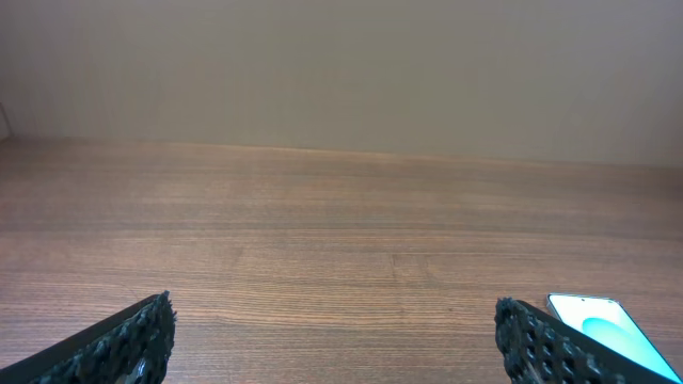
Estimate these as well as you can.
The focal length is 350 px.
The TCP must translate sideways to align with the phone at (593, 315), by 0.233 metres to the right.
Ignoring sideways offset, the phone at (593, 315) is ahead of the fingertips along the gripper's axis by 0.165 metres.
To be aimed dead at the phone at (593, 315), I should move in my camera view down.
